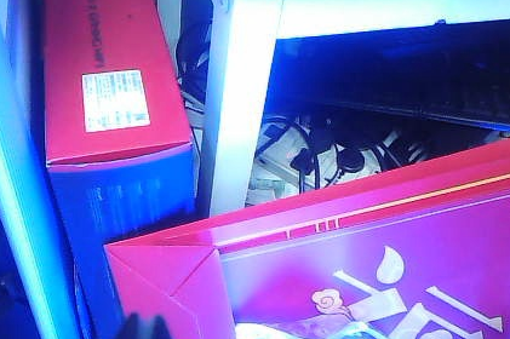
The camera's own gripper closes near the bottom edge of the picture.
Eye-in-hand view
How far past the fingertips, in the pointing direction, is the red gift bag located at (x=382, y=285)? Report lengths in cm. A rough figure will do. 29
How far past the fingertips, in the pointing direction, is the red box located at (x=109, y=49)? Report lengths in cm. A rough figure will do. 39
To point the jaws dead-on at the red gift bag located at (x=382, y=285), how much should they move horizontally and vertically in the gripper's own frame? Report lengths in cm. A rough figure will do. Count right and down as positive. (17, 30)
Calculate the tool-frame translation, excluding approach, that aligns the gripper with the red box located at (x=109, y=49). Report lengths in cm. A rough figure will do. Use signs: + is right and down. (-8, 12)
